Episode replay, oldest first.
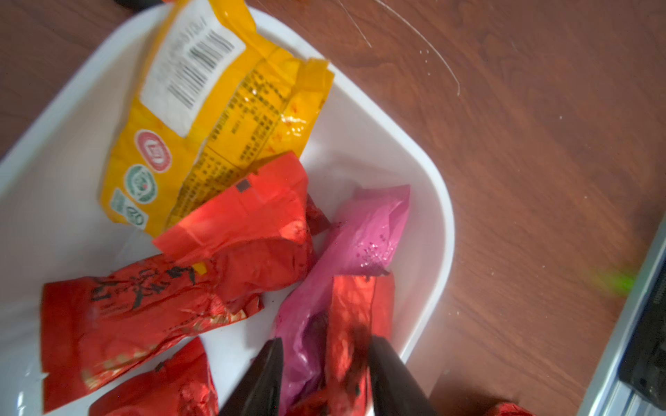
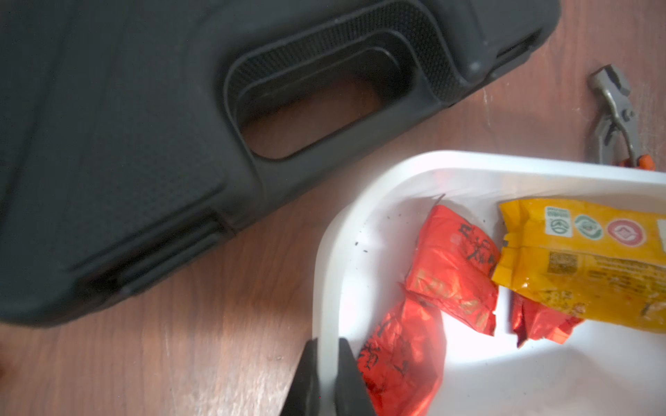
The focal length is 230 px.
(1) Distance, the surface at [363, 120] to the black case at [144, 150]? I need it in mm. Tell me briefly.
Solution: Estimated: 78 millimetres.
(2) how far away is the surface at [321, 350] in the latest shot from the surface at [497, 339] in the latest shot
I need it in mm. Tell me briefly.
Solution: It comes to 167 millimetres.
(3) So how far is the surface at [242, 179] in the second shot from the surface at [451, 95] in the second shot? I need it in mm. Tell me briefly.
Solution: Approximately 98 millimetres.
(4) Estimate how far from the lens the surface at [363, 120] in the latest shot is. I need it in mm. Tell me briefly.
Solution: About 100 millimetres from the camera.
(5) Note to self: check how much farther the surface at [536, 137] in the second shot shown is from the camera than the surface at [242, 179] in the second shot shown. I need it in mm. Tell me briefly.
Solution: 127 millimetres farther.
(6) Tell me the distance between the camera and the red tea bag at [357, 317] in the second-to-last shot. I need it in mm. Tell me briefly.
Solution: About 91 millimetres from the camera.
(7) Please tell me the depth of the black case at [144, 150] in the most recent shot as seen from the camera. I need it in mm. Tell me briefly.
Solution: Depth: 61 millimetres.
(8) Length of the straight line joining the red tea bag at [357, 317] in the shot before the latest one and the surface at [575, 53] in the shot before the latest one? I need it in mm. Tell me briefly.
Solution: Straight line: 297 millimetres.
